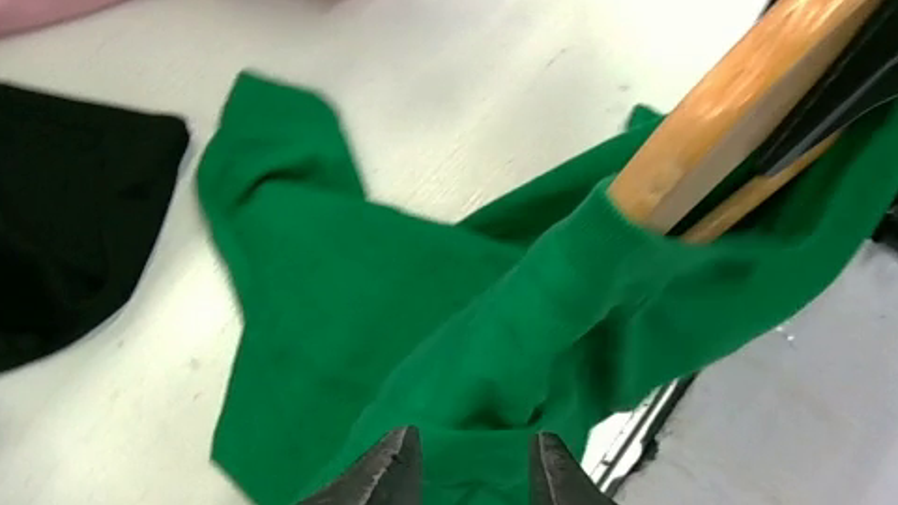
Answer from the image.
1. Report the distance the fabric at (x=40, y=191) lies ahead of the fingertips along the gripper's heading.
10.7 inches.
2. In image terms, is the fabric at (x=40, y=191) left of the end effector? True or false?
True.
